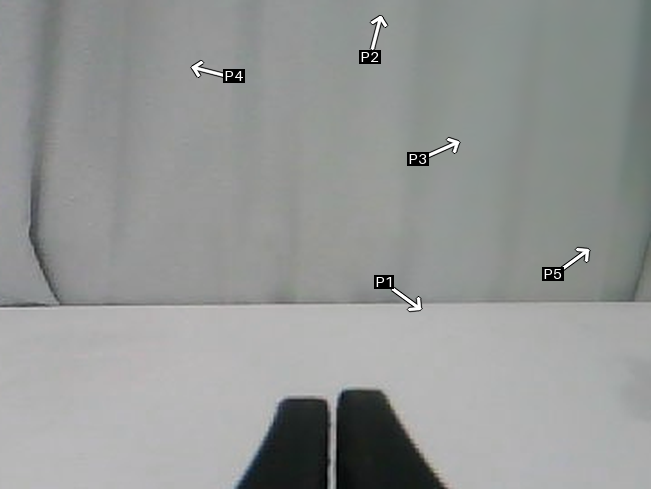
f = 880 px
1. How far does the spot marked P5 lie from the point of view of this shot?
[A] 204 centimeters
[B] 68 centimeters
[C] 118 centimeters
[B] 68 centimeters
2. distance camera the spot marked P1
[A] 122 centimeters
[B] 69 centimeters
[B] 69 centimeters
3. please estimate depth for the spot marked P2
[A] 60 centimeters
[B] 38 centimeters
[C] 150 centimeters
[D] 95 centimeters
[A] 60 centimeters
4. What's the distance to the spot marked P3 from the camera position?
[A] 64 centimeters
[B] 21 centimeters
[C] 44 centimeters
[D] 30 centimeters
[A] 64 centimeters
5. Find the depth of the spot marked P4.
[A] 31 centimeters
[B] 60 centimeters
[B] 60 centimeters
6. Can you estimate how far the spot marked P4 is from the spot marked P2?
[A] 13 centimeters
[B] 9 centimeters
[A] 13 centimeters
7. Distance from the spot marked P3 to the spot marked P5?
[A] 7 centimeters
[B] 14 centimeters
[B] 14 centimeters
